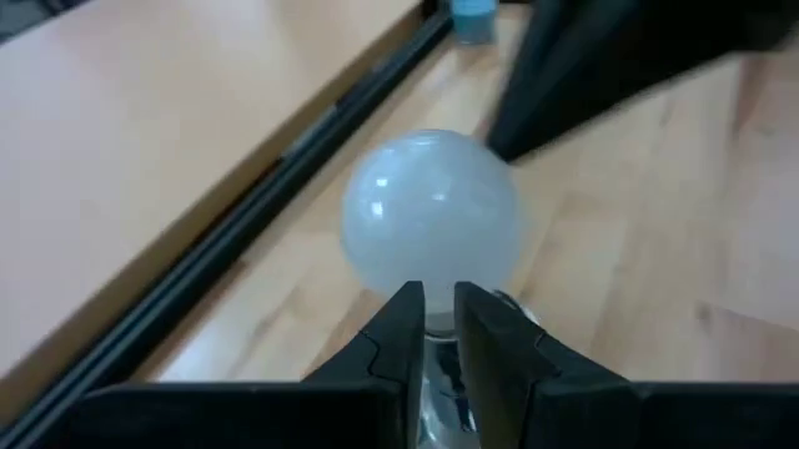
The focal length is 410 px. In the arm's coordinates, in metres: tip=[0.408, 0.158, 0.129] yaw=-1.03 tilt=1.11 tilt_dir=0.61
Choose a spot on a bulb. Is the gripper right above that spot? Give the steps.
Bulb: at (431, 212)
Going straight down, the gripper lands at: (459, 432)
Offset right in the picture ≈ -0.001 m
Offset up in the picture ≈ 0.014 m
Picture right, in the arm's axes = (cos(yaw), sin(yaw)) = (cos(-1.03), sin(-1.03)) = (0.515, -0.857)
Picture up, in the arm's axes = (-sin(yaw), cos(yaw)) = (0.857, 0.515)
Move = offset right × picture right + offset up × picture up = -0.001 × (0.515, -0.857) + 0.014 × (0.857, 0.515) = (0.011, 0.008) m
New position = tip + move = (0.408, 0.158) + (0.011, 0.008) = (0.419, 0.166) m
Length of the move = √(0.011² + 0.008²) = 0.014 m
Lined up (within 0.02 m)? 0.014 < 0.02, so yes
